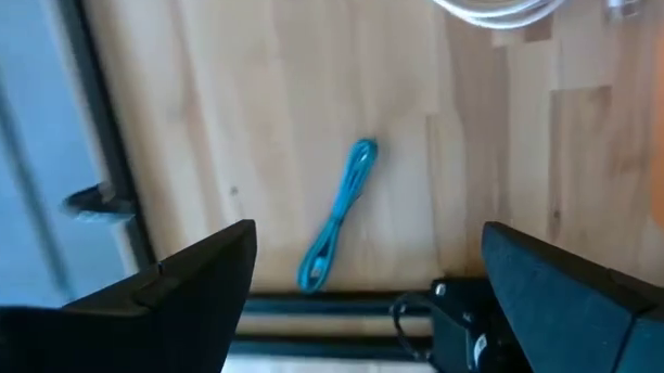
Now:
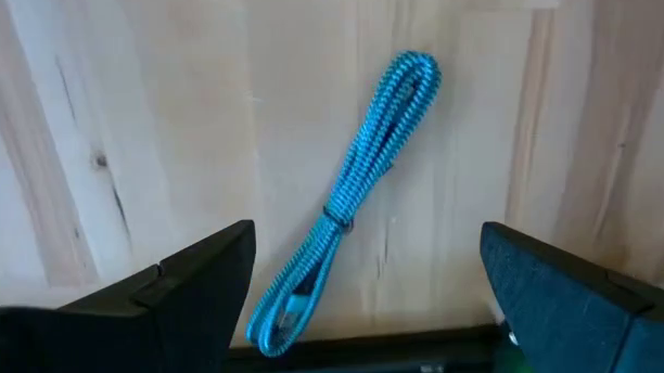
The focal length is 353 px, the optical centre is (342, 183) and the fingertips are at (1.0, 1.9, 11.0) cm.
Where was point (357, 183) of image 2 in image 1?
[342, 200]
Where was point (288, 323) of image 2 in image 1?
[317, 274]
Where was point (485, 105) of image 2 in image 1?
[408, 160]
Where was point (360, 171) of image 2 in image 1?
[343, 194]
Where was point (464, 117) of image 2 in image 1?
[398, 166]
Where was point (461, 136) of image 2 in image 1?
[398, 175]
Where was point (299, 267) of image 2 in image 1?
[319, 242]
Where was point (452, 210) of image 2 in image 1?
[401, 215]
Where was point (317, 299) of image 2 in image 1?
[330, 260]
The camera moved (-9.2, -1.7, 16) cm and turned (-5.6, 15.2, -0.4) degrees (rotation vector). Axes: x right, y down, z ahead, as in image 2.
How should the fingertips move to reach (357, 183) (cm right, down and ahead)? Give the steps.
In image 1: (342, 200)
Lens distortion: small
Without the rotation = (342, 200) rotated by (5.6, -15.2, 0.4) degrees = (246, 165)
Shift in x = 246 - 357 = -111 px
Pixels from centre = 246 - 342 = -96 px
Depth = (focal length * move right - pixels from centre * move ahead) / shift = (353 * (-9.2) - (-96) * 16) / (-111) = (-3247.6 - (-1536)) / (-111) = -1711.6 / (-111) = 15.4 cm
Right of the camera = (x - centre x) * depth / focal length = (357 - 342) * 15.4 / 353 = 0.7 cm
Down from the camera = (y - centre y) * depth / focal length = (183 - 183) * 15.4 / 353 = 0.0 cm
From the fingertips = (right, down, depth) - fingertips = (0.7, 0.0, 15.4) - (1.0, 1.9, 11.0) = (-0.3, -1.9, 4.4) cm
Would the fingertips close on that exact spot? no
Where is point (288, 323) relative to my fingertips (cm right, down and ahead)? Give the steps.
In image 1: (317, 274)
Lens distortion: small
Without the rotation = (317, 274) rotated by (5.6, -15.2, 0.4) degrees = (220, 241)
Shift in y = 241 - 323 = -82 px
Pixels from centre = 241 - 183 = 58 px
Depth = (focal length * move down - pixels from centre * move ahead) / shift = (353 * (-1.7) - 58 * 16) / (-82) = (-600.1 - 928) / (-82) = -1528.1 / (-82) = 18.6 cm
Right of the camera = (x - centre x) * depth / focal length = (288 - 342) * 18.6 / 353 = -2.8 cm
Down from the camera = (y - centre y) * depth / focal length = (323 - 183) * 18.6 / 353 = 7.4 cm
From the fingertips = (right, down, depth) - fingertips = (-2.8, 7.4, 18.6) - (1.0, 1.9, 11.0) = (-3.8, 5.5, 7.6) cm
Would the fingertips close on that exact spot? no
